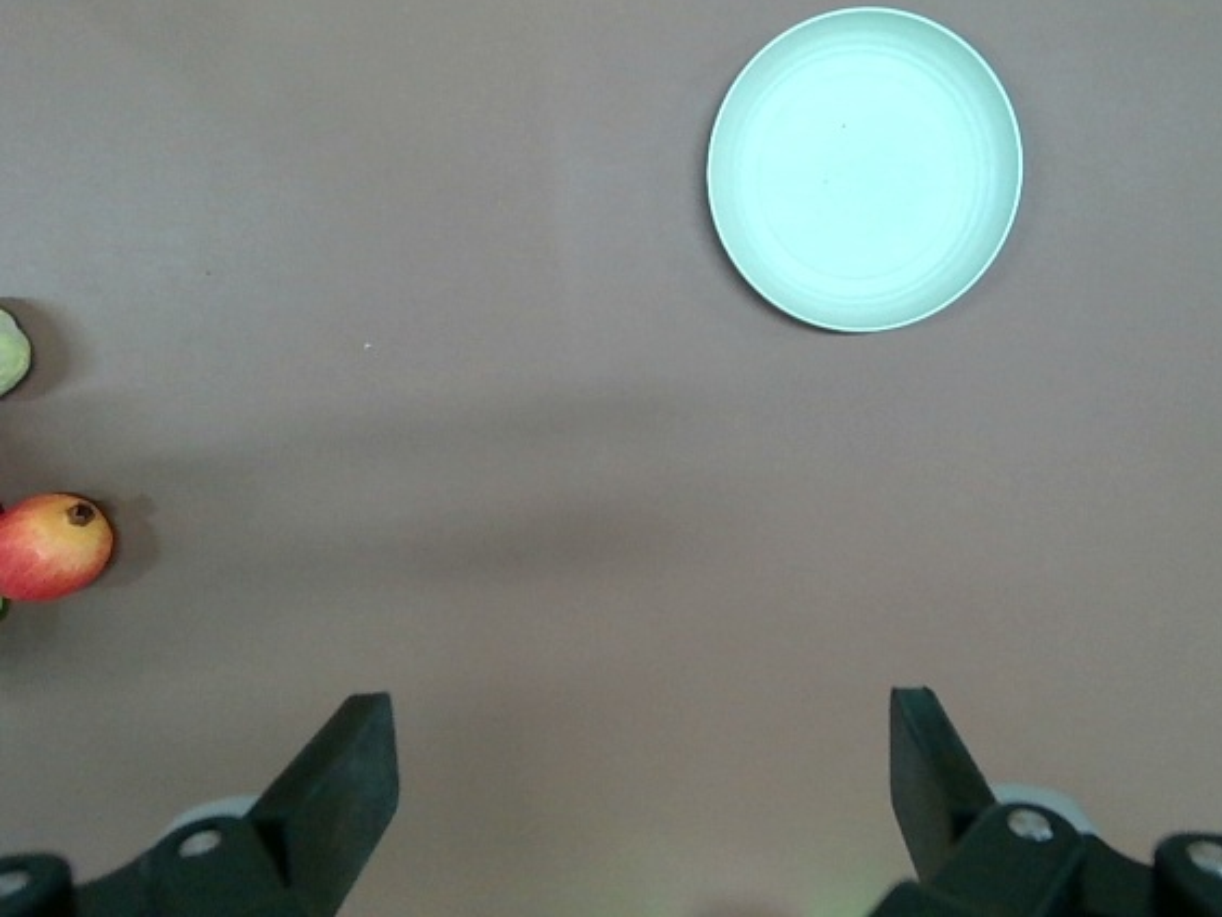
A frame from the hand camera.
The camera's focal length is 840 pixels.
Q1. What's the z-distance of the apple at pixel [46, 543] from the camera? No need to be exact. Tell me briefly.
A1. The range from the camera to the apple at pixel [46, 543] is 593 millimeters.

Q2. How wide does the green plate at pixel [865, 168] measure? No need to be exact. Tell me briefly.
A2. Measured across, the green plate at pixel [865, 168] comes to 227 millimeters.

